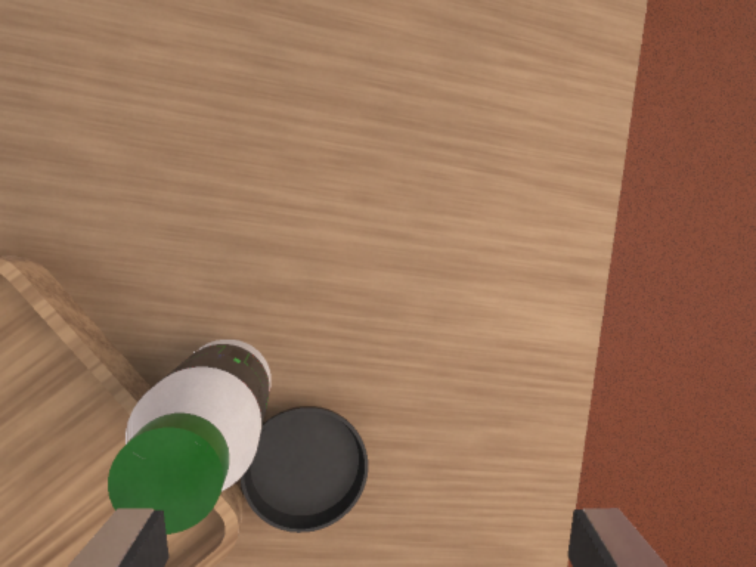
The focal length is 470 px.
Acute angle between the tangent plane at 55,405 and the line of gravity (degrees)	90
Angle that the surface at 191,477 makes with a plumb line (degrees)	90
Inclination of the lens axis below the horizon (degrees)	80
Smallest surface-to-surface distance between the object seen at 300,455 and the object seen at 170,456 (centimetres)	0.5
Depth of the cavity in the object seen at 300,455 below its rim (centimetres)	0.9
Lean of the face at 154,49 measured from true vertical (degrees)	90
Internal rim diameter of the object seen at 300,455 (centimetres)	6.0
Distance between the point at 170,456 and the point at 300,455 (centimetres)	12.2
